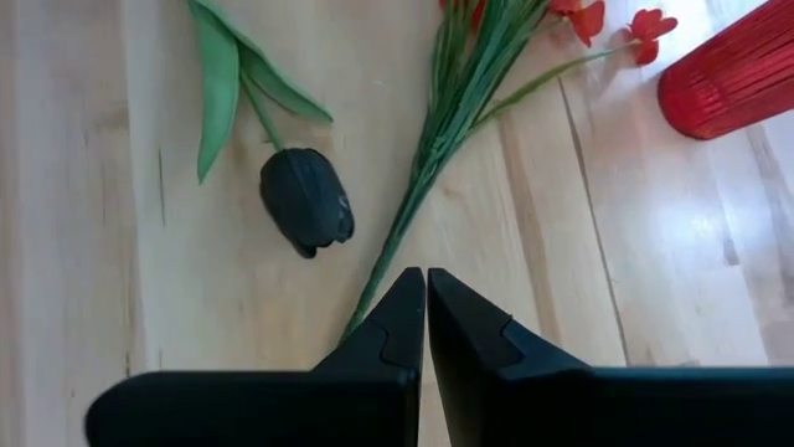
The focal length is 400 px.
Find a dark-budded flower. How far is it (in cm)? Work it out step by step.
Pixel: (305, 198)
Endpoints: (280, 150), (328, 245)
Apparent size = sqrt((328 - 280)^2 + (245 - 150)^2) = 106 px
True size: about 4.4 cm
Depth = focal length * true size / apparent size = 400 * 4.4 / 106 = 16.6 cm
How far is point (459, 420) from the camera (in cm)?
7.8
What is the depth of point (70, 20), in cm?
18.5
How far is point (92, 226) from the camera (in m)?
0.171
